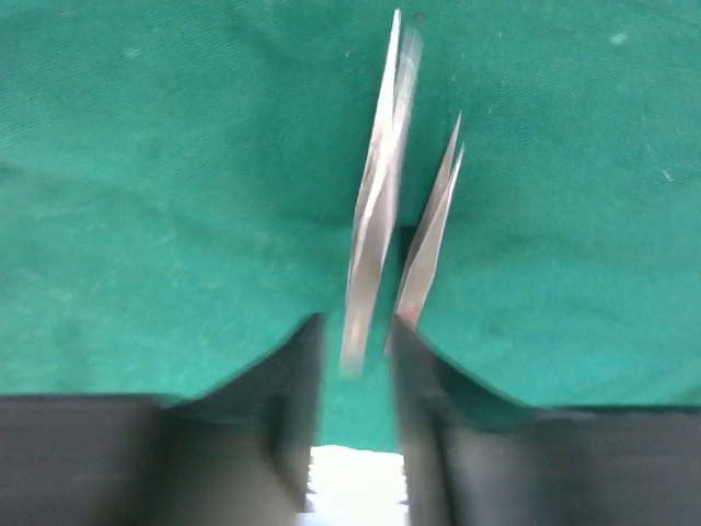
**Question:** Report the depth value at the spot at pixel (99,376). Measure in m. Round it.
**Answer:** That's 0.25 metres.

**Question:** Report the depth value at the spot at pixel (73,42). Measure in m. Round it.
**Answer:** That's 0.11 metres.

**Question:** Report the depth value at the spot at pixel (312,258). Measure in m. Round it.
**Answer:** That's 0.17 metres.

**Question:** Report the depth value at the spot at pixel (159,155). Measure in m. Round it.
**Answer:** That's 0.14 metres.

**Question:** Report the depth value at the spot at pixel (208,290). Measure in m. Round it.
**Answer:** That's 0.19 metres.

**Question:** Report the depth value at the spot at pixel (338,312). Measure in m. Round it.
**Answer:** That's 0.19 metres.

